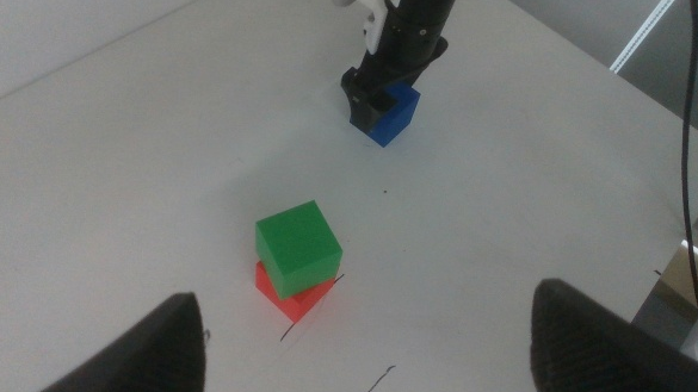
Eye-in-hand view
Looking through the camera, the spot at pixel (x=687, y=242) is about 58.9 centimeters away.
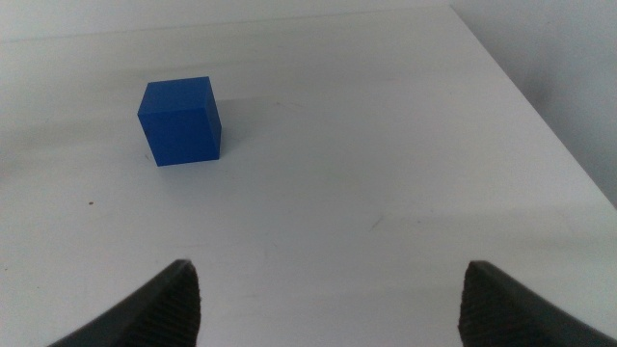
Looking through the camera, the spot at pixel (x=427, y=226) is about 30.0 centimeters away.
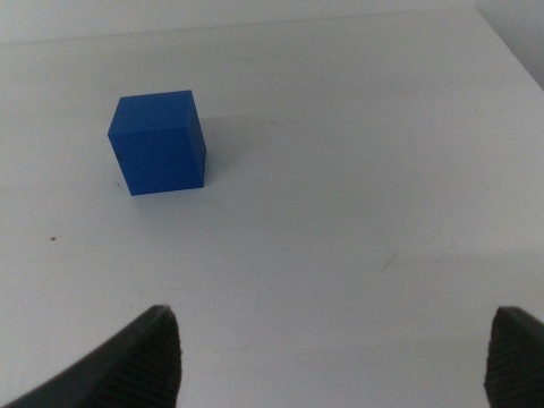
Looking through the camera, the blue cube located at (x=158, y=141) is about 34.8 centimeters away.
